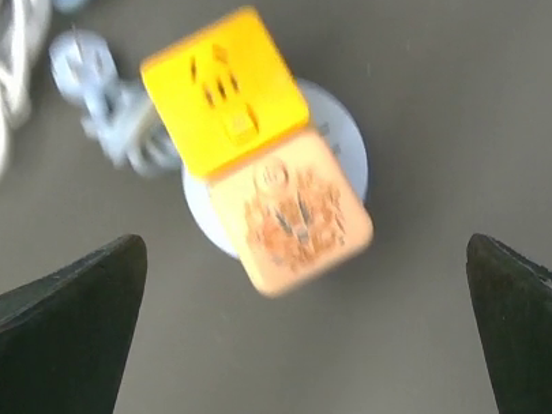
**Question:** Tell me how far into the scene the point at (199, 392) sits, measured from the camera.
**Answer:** 0.314 m

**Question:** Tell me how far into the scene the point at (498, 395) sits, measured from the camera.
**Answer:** 0.124 m

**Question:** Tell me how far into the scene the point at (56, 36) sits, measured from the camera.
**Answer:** 0.345 m

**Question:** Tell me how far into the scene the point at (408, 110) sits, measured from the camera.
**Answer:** 0.308 m

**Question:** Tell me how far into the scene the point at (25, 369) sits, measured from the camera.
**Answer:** 0.092 m

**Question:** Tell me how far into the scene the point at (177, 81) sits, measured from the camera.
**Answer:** 0.235 m

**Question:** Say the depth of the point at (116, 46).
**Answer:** 0.339 m

